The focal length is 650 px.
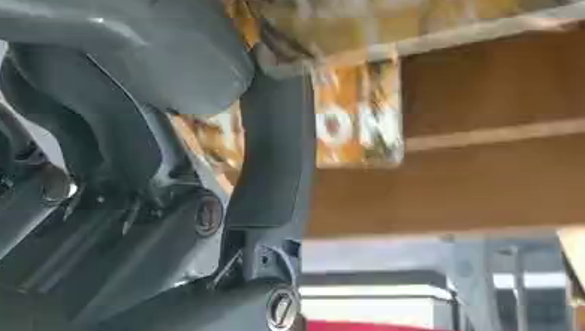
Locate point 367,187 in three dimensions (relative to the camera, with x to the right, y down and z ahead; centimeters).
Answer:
(2.1, 0.6, 18.6)

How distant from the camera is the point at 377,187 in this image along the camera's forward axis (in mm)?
184

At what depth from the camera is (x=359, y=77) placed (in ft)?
0.503

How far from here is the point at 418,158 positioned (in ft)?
0.598

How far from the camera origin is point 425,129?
0.518 feet

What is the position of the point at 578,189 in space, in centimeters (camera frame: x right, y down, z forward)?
(7.1, 0.6, 16.6)

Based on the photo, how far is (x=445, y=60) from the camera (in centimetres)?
16.2

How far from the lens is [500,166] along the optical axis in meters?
0.174

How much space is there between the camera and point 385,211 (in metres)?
0.181

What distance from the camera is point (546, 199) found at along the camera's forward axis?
168 mm

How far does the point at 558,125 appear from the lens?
0.484 ft
